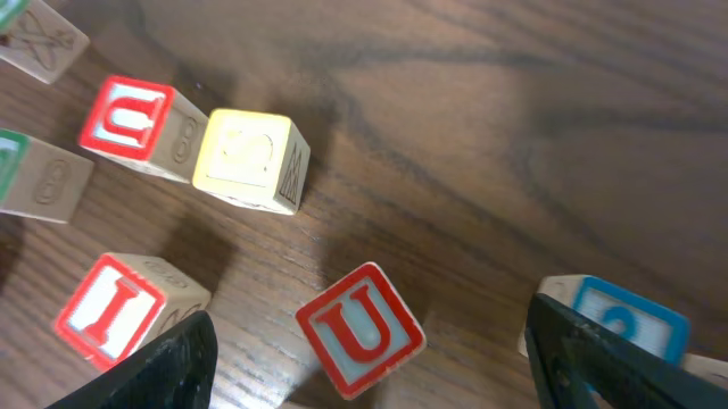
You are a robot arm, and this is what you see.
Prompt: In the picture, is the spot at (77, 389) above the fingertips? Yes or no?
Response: No.

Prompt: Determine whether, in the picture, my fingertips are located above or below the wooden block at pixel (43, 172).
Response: The fingertips appear below the wooden block at pixel (43, 172) in the picture.

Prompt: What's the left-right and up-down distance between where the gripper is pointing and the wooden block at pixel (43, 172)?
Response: Correction is 12.6 centimeters left and 2.2 centimeters up.

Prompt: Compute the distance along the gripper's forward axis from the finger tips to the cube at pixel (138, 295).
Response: Something like 2.4 centimeters.

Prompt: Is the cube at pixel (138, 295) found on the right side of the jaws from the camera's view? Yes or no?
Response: No.

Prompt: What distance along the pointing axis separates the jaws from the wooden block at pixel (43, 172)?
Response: 6.4 centimeters.

